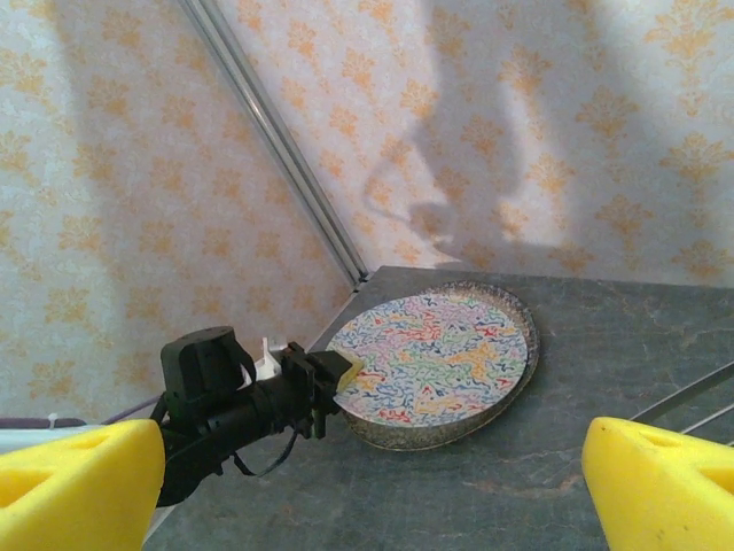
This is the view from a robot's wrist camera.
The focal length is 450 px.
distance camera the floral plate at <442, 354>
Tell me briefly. Close to 55.9 centimeters.
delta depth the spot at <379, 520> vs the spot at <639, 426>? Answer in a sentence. My estimate is 37.4 centimeters.
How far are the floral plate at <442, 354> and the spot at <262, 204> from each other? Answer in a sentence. That's roughly 40.2 centimeters.
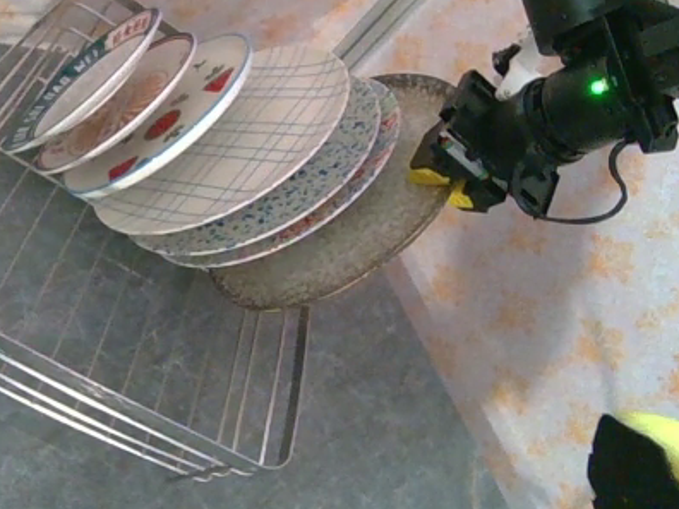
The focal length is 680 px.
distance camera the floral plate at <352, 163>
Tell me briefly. Close to 52.4 centimeters.
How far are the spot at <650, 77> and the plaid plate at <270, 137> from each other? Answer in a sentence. That's roughly 28.1 centimeters.
